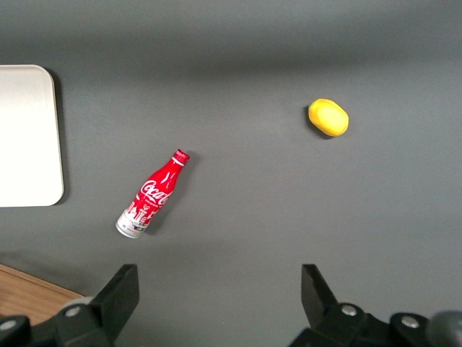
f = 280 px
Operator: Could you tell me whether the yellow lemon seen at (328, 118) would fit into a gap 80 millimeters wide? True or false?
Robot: true
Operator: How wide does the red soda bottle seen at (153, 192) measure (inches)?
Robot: ~2.0 inches
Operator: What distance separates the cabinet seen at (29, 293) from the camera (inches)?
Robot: ~21.2 inches
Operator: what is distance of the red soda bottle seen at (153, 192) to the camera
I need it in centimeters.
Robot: ~51.7 centimeters
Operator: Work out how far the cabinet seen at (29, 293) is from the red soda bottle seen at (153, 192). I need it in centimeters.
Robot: ~32.0 centimeters
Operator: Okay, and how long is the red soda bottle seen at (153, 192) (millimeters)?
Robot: ~197 millimeters
